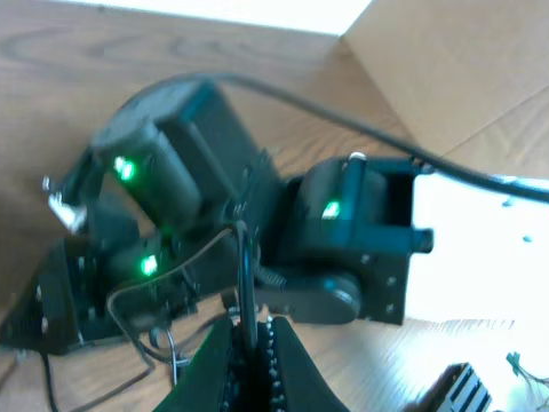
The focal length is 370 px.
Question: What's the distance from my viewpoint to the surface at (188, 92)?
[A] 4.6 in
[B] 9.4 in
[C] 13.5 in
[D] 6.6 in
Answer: D

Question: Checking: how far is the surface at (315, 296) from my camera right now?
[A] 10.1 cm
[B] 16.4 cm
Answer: B

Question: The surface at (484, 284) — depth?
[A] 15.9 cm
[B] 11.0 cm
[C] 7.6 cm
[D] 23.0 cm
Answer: A

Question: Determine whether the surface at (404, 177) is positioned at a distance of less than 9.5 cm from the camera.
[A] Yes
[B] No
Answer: B

